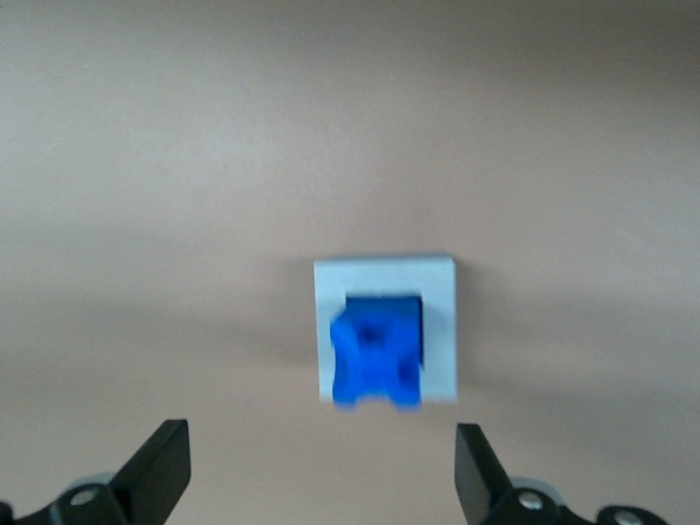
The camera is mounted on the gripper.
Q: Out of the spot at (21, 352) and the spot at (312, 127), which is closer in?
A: The spot at (312, 127)
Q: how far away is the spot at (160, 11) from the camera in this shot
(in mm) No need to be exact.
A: 388 mm
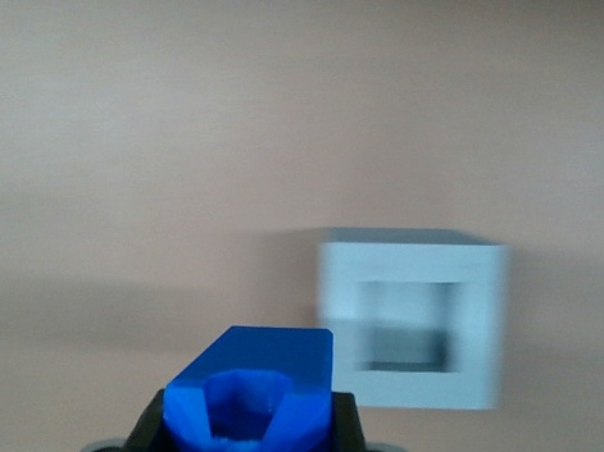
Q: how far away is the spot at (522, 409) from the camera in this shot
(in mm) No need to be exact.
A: 346 mm
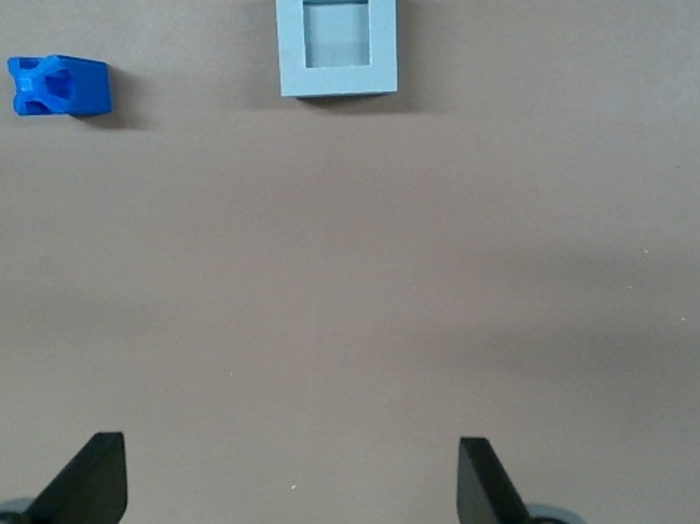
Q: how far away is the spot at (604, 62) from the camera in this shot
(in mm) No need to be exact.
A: 497 mm
